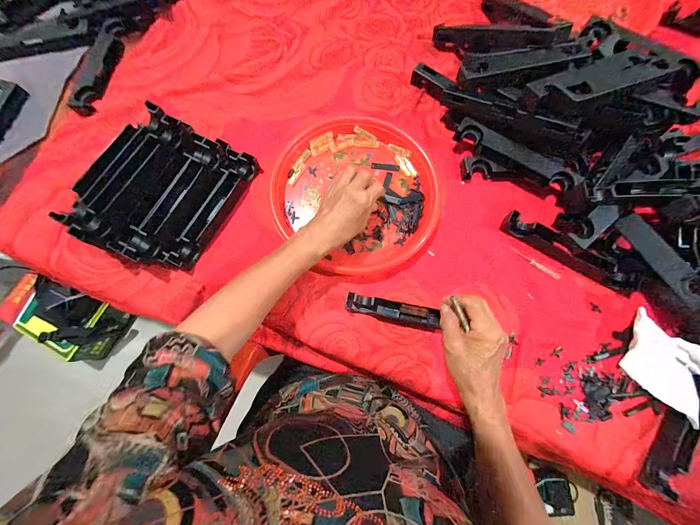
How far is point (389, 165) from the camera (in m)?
0.45
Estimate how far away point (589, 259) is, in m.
0.43
